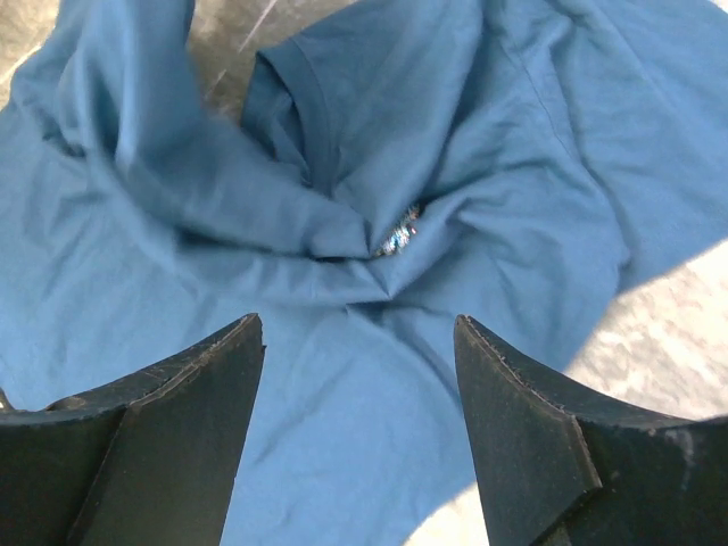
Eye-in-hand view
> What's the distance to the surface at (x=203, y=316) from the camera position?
approx. 31.8 cm
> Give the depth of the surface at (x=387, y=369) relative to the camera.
approx. 27.6 cm
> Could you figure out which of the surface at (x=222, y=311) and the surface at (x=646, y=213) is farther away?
the surface at (x=222, y=311)
